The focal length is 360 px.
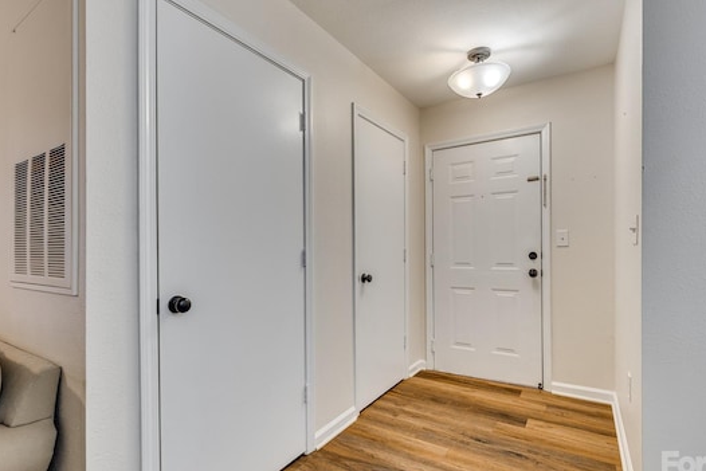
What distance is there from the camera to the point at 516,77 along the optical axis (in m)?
2.64

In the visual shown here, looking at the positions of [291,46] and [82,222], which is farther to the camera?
[291,46]

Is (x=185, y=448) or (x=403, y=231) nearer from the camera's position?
(x=185, y=448)

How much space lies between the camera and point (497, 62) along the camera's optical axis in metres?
2.24

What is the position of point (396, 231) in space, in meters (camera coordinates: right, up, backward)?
(0.36, 0.03, -2.83)

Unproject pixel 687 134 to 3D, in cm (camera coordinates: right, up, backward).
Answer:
(118, 35, -120)

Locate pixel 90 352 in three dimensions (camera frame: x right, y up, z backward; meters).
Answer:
(-0.81, -0.36, -1.14)

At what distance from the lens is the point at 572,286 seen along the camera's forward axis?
2.54 meters

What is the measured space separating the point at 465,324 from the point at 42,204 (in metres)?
2.78

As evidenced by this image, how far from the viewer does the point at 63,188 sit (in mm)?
1233

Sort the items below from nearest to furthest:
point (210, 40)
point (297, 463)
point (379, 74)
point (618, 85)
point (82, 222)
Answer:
point (82, 222) → point (210, 40) → point (297, 463) → point (618, 85) → point (379, 74)

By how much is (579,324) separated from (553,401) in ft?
1.92

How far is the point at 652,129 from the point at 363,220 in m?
1.58

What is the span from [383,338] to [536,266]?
4.27ft

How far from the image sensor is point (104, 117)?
120 centimetres

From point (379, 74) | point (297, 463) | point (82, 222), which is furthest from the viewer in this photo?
point (379, 74)

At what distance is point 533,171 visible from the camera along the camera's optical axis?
270 centimetres

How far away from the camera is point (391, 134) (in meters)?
2.80

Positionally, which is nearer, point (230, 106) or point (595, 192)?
point (230, 106)

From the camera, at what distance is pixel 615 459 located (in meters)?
1.76

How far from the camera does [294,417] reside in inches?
72.8

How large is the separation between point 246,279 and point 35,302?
0.74m

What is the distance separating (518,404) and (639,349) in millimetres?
1342
